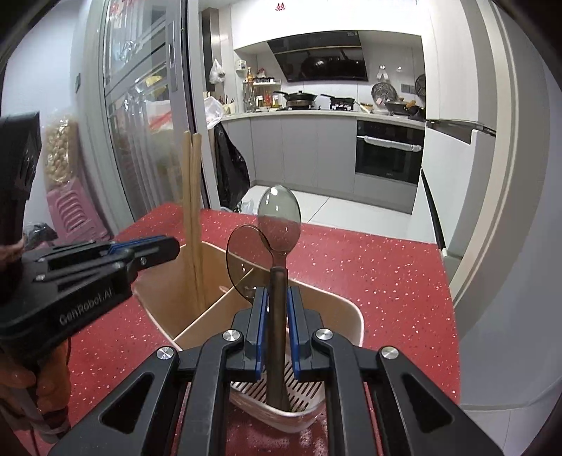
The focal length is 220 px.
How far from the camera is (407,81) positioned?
1.34 m

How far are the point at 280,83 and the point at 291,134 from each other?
0.84 m

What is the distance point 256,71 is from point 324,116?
4.058 ft

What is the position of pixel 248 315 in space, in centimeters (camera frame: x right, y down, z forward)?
(-1.3, 3.6, 9.8)

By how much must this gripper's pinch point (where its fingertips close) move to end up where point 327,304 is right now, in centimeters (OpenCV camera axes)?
(3.2, 0.4, 0.0)

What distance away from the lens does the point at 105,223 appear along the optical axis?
117.4 cm

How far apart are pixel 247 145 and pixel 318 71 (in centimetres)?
112.9

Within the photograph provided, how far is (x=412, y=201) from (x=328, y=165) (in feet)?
2.62

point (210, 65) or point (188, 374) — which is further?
point (210, 65)

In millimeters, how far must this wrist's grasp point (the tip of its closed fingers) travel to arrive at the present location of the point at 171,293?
99

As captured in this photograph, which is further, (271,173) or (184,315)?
(271,173)

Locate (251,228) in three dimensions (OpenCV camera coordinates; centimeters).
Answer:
(-1.6, -0.8, 14.3)

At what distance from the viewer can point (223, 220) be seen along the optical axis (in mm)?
507

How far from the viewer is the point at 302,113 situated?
163.2 centimetres

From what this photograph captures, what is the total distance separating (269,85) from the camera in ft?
6.50

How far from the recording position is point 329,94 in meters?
1.83

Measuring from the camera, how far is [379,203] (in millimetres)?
1710

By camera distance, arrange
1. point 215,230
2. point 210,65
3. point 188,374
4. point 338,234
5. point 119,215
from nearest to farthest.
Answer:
point 188,374, point 338,234, point 215,230, point 119,215, point 210,65

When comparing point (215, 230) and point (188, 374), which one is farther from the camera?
point (215, 230)

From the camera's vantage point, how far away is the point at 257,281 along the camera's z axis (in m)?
0.14

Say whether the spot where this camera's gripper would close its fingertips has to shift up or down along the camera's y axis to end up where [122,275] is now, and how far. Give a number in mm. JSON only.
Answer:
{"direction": "up", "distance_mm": 19}

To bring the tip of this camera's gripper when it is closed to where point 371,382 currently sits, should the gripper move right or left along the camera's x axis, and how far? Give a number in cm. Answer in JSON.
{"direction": "right", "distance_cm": 3.5}

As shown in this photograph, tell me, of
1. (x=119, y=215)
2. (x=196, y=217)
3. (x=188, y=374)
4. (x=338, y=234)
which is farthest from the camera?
(x=119, y=215)

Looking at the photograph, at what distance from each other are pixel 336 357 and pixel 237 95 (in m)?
2.54

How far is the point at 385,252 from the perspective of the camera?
0.36 m

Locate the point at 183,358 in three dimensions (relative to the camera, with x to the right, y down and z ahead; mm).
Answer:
(-35, 46, 69)

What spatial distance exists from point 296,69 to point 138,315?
8.294 feet
